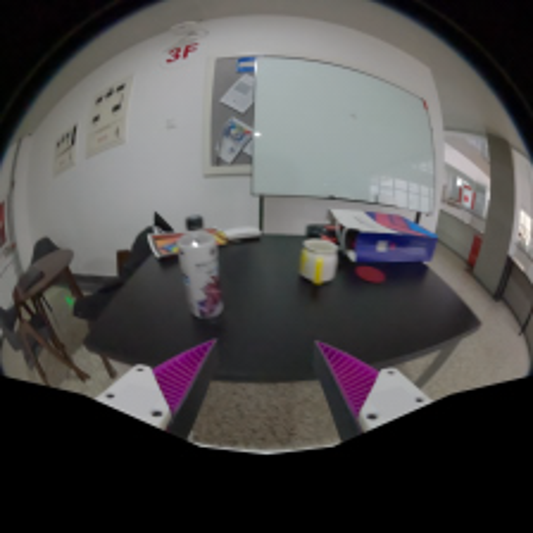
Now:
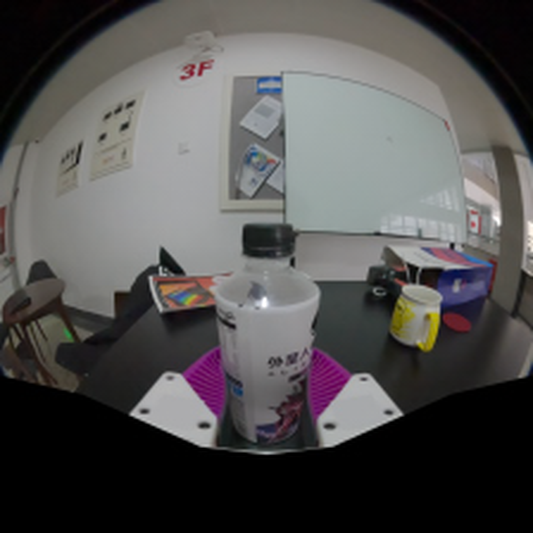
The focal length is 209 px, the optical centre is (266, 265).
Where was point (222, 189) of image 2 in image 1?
[205, 157]
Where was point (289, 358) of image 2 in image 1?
[199, 259]
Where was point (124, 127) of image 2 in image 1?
[116, 108]
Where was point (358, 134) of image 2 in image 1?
[321, 112]
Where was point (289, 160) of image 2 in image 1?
[256, 137]
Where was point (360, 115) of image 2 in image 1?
[326, 94]
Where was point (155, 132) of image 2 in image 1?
[145, 111]
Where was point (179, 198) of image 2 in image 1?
[168, 167]
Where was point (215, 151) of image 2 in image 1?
[198, 125]
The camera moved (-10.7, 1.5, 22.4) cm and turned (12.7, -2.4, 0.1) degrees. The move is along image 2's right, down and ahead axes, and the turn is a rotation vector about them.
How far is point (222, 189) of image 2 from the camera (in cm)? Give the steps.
Match in image 1: (205, 157)
Lens distortion: too large to triangulate
Depth ≈ 120.4 cm
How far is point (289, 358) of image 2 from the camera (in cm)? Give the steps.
Match in image 1: (199, 259)
Lens distortion: too large to triangulate
Depth ≈ 10.1 cm
